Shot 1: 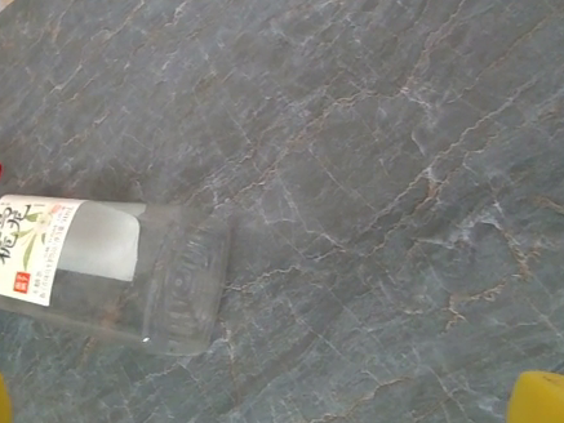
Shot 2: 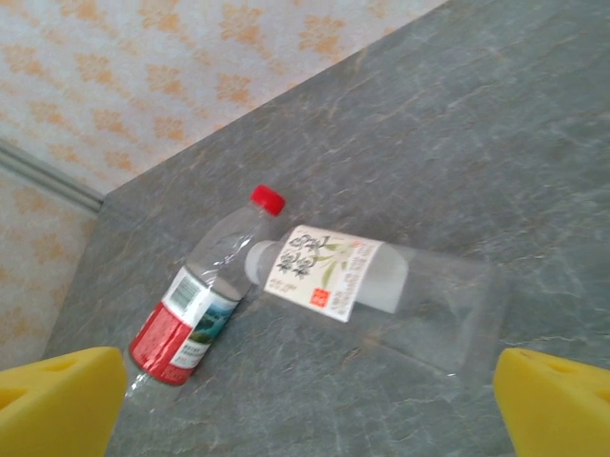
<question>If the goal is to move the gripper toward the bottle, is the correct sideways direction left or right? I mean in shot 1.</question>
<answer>Left.</answer>
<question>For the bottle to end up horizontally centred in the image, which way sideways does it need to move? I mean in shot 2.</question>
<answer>Right.</answer>
